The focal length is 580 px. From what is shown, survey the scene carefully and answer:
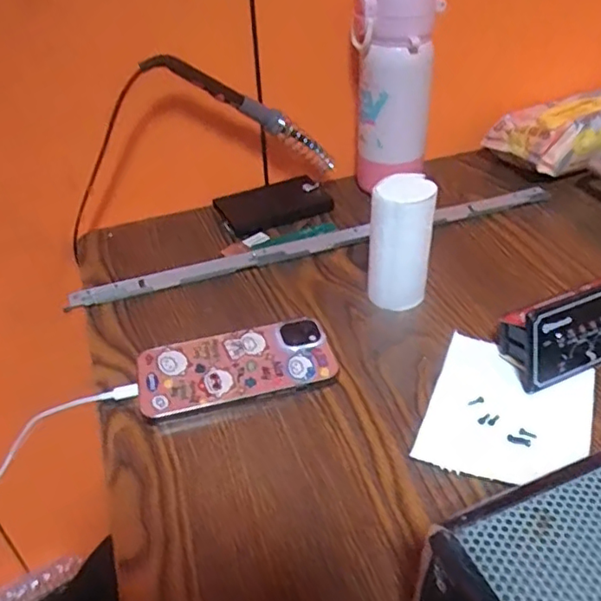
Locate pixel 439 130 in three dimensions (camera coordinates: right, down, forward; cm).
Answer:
(16.7, -20.5, 70.1)

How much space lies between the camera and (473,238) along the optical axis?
54.3cm

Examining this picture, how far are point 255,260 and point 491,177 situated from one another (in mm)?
294

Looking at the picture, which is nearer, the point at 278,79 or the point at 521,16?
the point at 278,79

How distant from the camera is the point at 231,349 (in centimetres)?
43.2

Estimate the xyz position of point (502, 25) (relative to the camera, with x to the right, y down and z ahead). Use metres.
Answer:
(0.219, -0.298, 0.631)

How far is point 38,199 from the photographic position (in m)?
0.44

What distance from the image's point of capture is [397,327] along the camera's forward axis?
453mm

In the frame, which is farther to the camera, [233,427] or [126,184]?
[126,184]

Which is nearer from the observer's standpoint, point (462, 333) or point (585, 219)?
point (462, 333)

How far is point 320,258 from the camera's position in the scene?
52.4 centimetres

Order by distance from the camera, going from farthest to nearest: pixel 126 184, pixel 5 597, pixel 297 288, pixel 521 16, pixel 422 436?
pixel 5 597 → pixel 521 16 → pixel 126 184 → pixel 297 288 → pixel 422 436

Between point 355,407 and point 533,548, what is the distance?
0.18m

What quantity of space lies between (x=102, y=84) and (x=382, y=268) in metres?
0.23

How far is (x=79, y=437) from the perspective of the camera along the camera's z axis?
0.95 meters

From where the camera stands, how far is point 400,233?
42.9 centimetres

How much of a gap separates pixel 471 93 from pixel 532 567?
581 millimetres

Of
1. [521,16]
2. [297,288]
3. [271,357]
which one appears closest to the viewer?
[271,357]

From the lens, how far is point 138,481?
1.214ft

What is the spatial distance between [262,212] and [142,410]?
249 millimetres

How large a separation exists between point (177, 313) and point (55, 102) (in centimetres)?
23.6

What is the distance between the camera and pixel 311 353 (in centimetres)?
42.6

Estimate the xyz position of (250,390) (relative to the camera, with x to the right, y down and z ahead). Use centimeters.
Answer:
(-3.5, 6.3, 40.8)
